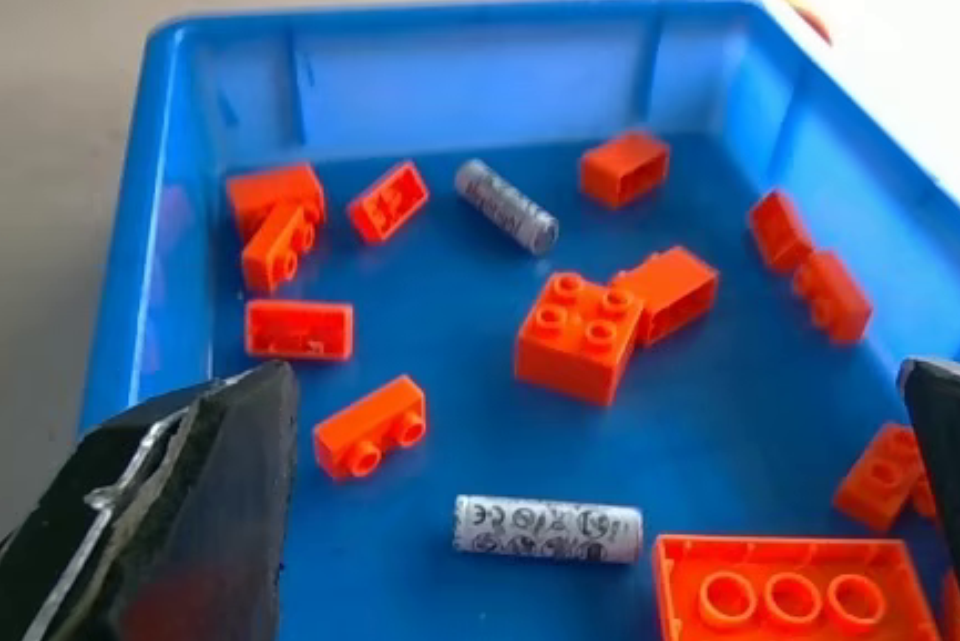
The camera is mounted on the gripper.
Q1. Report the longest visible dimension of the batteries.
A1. 46 mm

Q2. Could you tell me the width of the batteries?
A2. 14 mm

